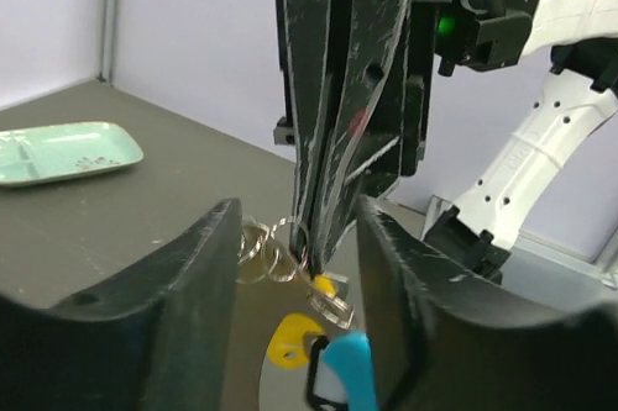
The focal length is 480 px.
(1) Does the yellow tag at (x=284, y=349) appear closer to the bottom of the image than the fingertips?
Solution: Yes.
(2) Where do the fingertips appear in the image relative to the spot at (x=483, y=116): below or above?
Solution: Below.
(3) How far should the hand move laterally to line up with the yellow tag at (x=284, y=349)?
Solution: 0.4 cm left.
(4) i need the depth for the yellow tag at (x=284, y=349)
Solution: 18.0 cm.
